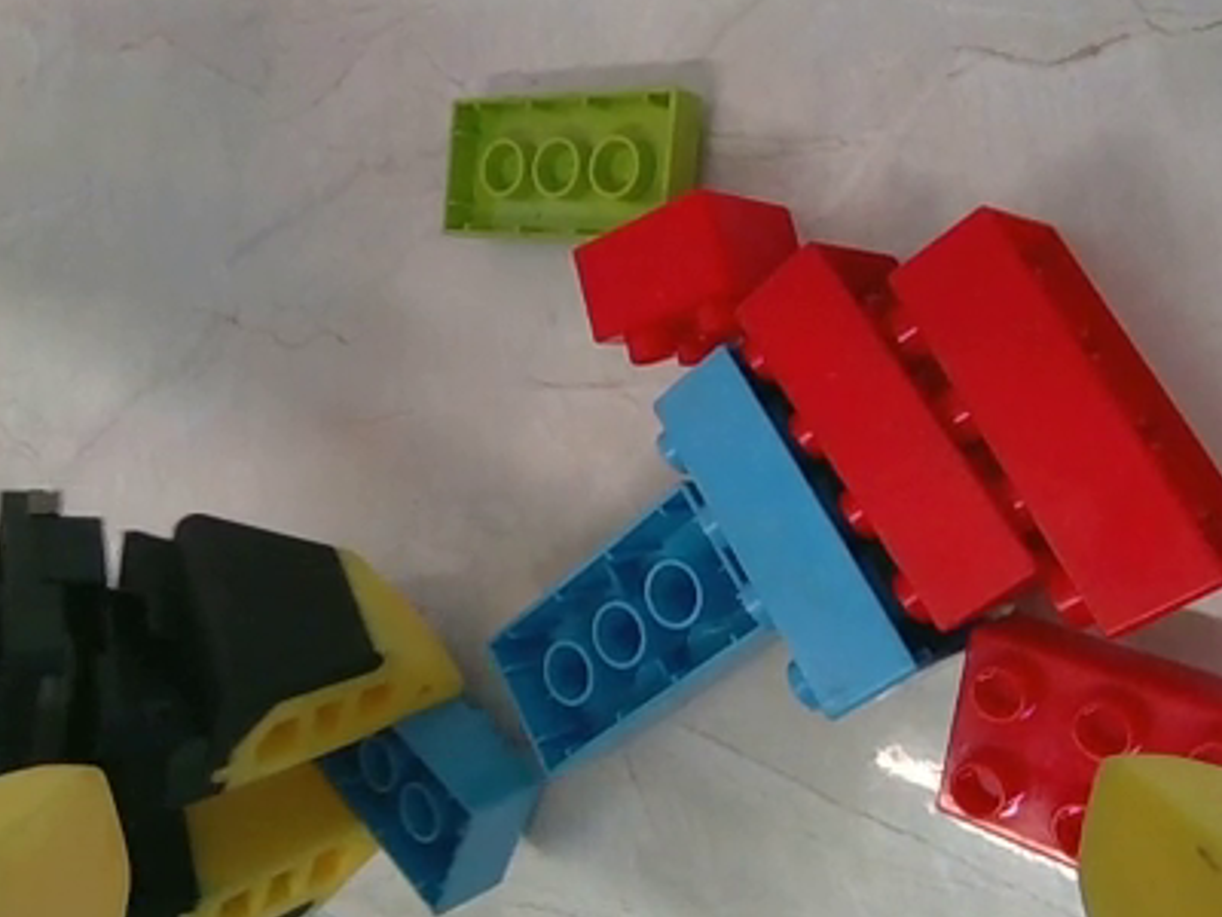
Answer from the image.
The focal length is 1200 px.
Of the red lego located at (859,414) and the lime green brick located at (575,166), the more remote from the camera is the lime green brick.
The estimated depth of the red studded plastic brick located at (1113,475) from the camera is 16.8 cm.
